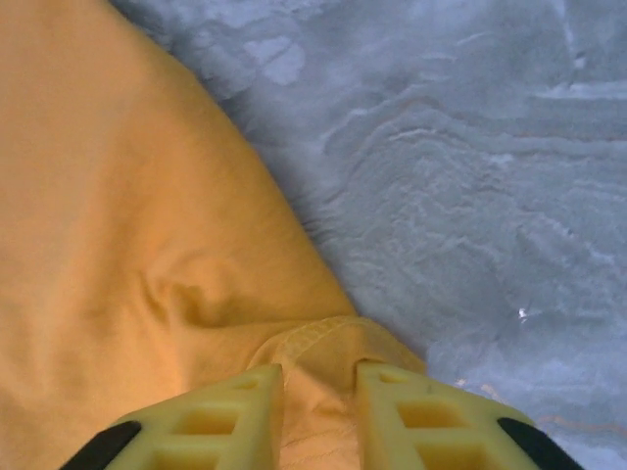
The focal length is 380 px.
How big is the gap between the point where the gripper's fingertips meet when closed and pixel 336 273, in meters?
0.031

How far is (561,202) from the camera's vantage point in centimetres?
9.1

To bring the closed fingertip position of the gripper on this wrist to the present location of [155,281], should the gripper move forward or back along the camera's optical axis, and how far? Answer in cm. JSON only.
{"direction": "forward", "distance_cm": 2.6}

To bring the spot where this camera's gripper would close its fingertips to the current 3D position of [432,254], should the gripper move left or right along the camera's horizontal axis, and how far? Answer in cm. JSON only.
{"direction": "right", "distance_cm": 3.1}

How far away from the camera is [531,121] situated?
89 mm

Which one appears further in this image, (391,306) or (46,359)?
(46,359)

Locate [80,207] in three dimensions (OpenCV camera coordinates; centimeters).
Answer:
(-7.5, -0.9, 12.1)

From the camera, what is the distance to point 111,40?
0.106m

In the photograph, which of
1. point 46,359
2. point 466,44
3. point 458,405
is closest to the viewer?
point 458,405

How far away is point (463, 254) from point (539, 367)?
1.48 inches

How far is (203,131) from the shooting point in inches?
4.02

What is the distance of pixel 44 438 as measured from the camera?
15.3 centimetres

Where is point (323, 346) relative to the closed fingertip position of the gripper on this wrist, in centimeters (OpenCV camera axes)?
(0.1, -0.7, 0.3)

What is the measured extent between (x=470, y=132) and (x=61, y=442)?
0.616ft

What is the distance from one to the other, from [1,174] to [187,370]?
0.320 feet

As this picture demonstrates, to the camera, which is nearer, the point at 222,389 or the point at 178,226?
the point at 222,389

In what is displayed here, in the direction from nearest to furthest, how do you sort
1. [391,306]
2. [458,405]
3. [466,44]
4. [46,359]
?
[458,405]
[466,44]
[391,306]
[46,359]

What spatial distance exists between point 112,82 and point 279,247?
0.222 feet

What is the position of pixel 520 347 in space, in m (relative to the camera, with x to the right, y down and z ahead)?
(0.056, 0.030, 0.103)

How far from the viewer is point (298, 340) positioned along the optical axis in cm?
9.9

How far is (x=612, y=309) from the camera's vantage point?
94mm

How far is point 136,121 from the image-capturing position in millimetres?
105

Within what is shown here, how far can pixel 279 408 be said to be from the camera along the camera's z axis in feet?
0.278

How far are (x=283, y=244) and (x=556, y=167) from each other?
7.1 centimetres

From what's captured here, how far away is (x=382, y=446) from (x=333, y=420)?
43 millimetres

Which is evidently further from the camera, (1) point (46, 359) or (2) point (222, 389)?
(1) point (46, 359)

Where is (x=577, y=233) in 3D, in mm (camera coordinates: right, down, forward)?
(64, 0, 92)
